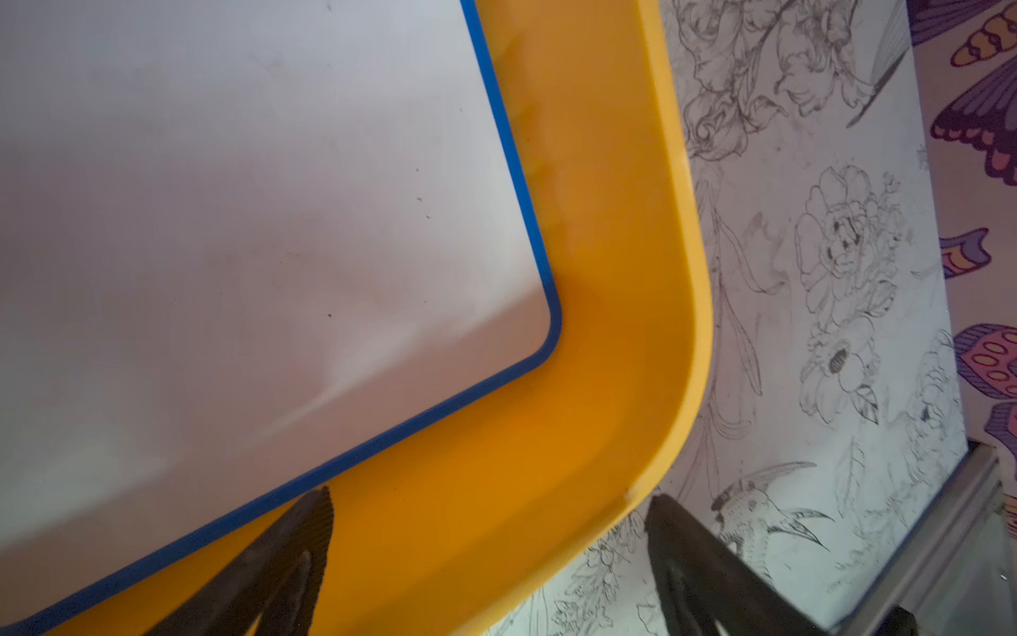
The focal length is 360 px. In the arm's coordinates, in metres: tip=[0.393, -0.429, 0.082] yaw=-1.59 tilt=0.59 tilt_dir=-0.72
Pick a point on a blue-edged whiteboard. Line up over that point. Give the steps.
Blue-edged whiteboard: at (277, 272)
Spot straight below the gripper: (436, 435)
Gap right in the picture: about -0.056 m
Gap up in the picture: about 0.063 m
Picture right, in the arm's axes = (cos(yaw), sin(yaw)) = (cos(-1.59), sin(-1.59)) = (-0.019, -1.000)
Picture up, in the arm's axes = (-sin(yaw), cos(yaw)) = (1.000, -0.019)
Move = gap right * picture right + gap up * picture up = -0.056 * (-0.019, -1.000) + 0.063 * (1.000, -0.019) = (0.064, 0.055) m
Goal = tip + move = (0.393, -0.429) + (0.064, 0.055) = (0.457, -0.374) m
Length of the move = sqrt(0.064^2 + 0.055^2) = 0.084 m
Lined up to begin with (within 0.02 m)? 0.084 >= 0.02, so no
